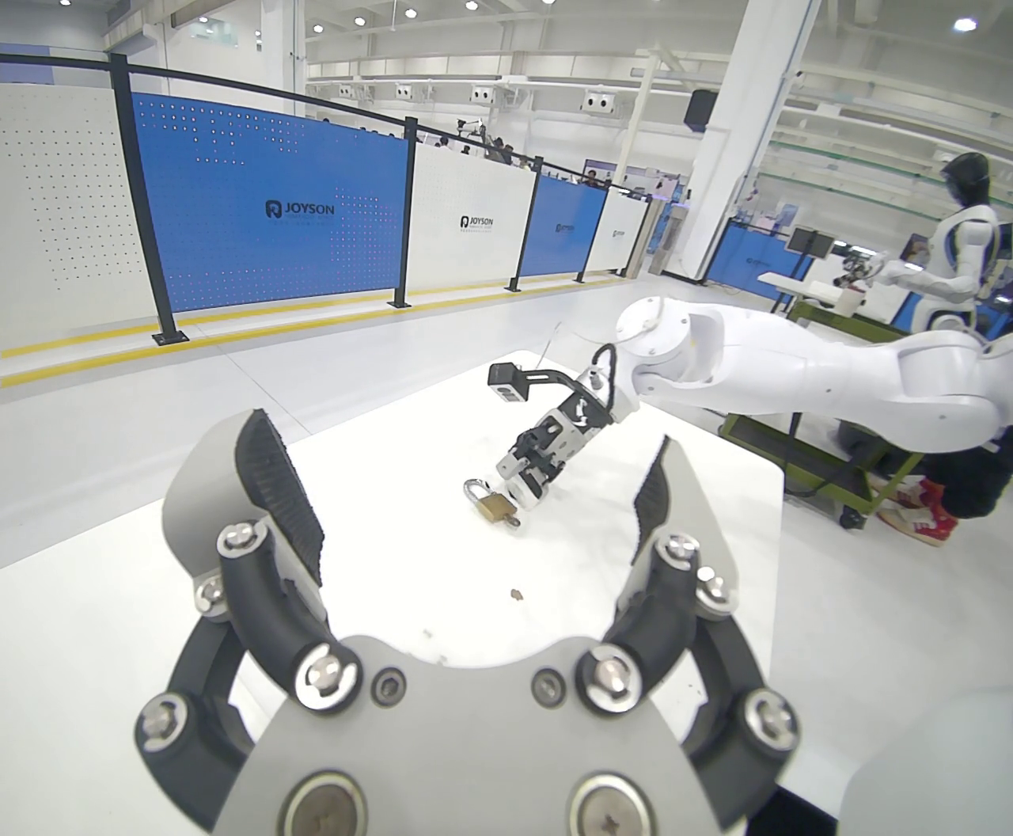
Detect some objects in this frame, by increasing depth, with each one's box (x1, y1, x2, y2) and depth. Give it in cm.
1. green metal cart: [719, 299, 923, 529]; 162.7 cm
2. blue partition panel: [134, 94, 407, 311]; 178.3 cm
3. white partition panel: [407, 144, 534, 292]; 285.8 cm
4. blue partition panel: [519, 177, 606, 276]; 375.7 cm
5. white partition panel: [586, 189, 647, 272]; 455.7 cm
6. blue partition panel: [705, 223, 812, 299]; 511.7 cm

